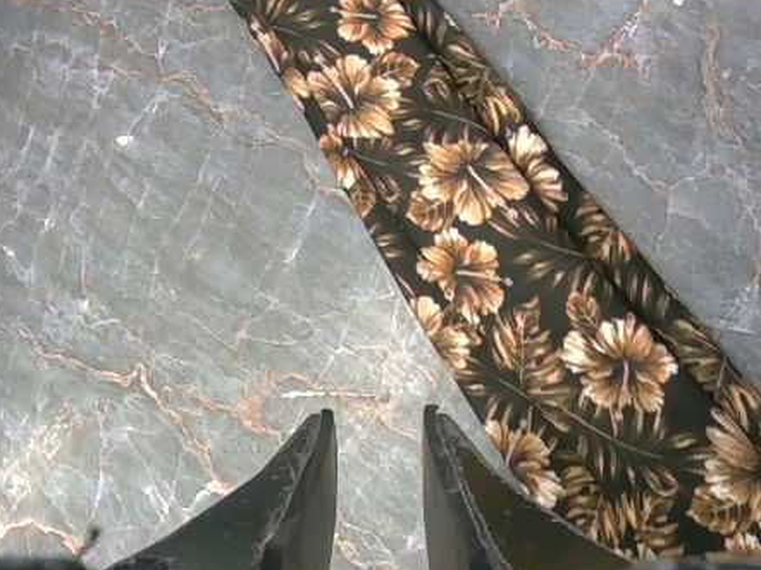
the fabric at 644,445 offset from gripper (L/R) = 63 mm right
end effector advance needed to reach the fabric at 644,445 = 12 mm
